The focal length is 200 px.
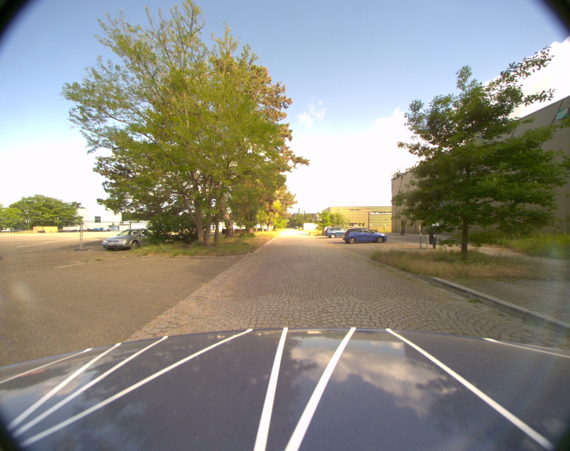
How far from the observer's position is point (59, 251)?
13.7 metres

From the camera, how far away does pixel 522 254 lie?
10.4m

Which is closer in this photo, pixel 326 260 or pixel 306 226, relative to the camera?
pixel 326 260

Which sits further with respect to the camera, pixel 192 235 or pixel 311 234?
pixel 311 234

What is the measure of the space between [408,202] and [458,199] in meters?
1.70

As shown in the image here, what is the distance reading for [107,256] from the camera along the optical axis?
11821 mm

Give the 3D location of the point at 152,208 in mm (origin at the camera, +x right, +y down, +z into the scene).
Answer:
(-11848, -1688, 17776)

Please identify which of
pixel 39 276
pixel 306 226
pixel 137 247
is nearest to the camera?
pixel 39 276

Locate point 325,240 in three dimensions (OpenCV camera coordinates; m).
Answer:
(4.78, 1.59, 24.44)

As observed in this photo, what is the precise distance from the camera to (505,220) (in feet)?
22.4

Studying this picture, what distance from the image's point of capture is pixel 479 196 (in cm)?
564

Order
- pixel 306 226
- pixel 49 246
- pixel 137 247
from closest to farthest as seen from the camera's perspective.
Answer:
pixel 137 247, pixel 49 246, pixel 306 226

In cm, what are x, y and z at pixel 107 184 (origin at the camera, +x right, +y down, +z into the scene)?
(-1436, -349, 1614)

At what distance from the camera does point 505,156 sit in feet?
20.3

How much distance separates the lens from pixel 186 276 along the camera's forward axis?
7.08 meters

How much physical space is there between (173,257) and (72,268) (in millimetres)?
3854

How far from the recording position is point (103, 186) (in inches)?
637

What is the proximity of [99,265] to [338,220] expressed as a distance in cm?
7253

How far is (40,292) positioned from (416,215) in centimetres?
1203

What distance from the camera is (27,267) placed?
8.63 m

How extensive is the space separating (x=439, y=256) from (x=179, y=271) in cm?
1169

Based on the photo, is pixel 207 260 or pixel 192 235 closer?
pixel 207 260

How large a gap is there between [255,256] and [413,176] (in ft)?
28.8
